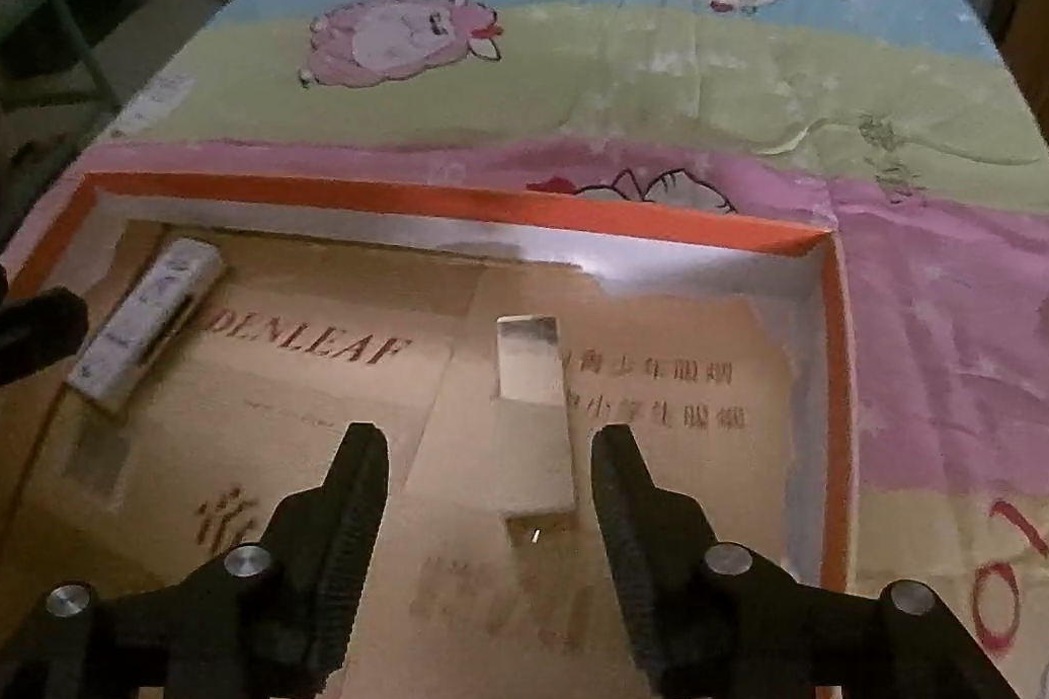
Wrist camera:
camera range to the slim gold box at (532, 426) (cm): 15.6
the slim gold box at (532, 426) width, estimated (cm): 1.9
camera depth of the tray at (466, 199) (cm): 19.7
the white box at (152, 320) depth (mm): 204
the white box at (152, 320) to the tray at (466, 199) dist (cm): 12.3
